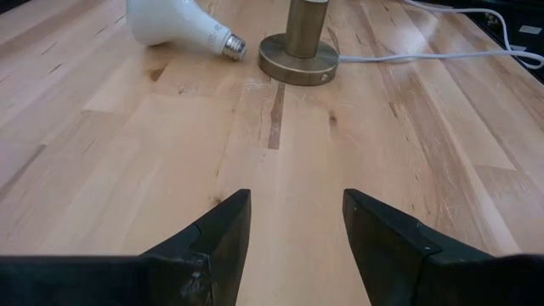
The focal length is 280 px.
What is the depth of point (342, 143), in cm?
24.8
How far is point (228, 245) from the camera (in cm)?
7.2
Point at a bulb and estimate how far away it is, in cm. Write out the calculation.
Location: (165, 20)
Endpoints: (126, 15), (232, 33)
Apparent size = √((232 − 126)² + (33 − 15)²) = 108 px
Actual size ≈ 11.1 cm
Distance from the camera = focal length × actual size / apparent size = 280 × 11.1 / 108 = 28.8 cm
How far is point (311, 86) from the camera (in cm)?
30.8
